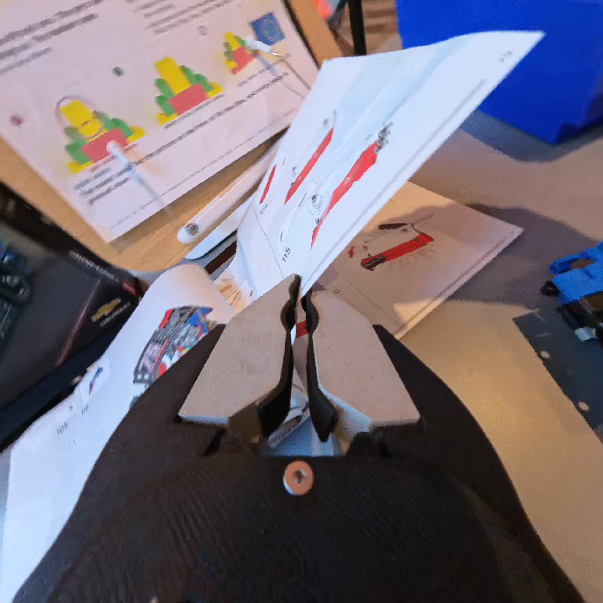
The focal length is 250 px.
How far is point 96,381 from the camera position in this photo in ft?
0.893

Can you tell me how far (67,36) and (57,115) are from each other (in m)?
0.058

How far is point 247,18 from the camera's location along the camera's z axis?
24.5 centimetres

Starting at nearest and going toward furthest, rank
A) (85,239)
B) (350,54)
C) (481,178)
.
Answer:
(85,239) → (481,178) → (350,54)

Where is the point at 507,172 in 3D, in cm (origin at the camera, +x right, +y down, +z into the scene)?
(20.1, -12.5, 24.6)

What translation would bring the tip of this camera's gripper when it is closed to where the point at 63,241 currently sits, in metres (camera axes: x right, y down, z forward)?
(-0.251, -0.048, 0.114)

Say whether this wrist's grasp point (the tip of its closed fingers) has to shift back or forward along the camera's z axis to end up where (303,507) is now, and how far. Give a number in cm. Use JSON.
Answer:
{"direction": "back", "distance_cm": 10.6}

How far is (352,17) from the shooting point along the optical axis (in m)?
1.326

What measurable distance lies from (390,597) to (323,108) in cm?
22.6

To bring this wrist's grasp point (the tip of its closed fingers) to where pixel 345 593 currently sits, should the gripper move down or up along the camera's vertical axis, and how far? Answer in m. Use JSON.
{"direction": "down", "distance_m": 0.058}

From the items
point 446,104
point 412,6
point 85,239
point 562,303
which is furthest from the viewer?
point 412,6

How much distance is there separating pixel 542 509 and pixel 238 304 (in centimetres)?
26.2

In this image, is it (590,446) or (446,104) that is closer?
(446,104)

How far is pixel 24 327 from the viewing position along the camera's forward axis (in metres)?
0.283

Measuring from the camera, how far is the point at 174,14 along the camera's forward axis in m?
0.221

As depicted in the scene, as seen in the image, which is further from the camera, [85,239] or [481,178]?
[481,178]

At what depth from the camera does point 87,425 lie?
0.831 ft

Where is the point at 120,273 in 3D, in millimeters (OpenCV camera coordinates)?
(-239, -37, 334)

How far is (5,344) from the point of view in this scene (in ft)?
0.929

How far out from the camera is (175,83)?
230mm

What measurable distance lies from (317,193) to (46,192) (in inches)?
9.08

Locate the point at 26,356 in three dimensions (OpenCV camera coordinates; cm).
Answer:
(-32.8, 6.5, 30.2)

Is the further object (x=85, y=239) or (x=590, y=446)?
(x=85, y=239)

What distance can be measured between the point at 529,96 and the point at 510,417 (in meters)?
0.291

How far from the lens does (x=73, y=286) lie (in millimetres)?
283

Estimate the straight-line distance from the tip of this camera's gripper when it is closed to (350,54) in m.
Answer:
2.494

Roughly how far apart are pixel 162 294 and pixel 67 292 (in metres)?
0.131
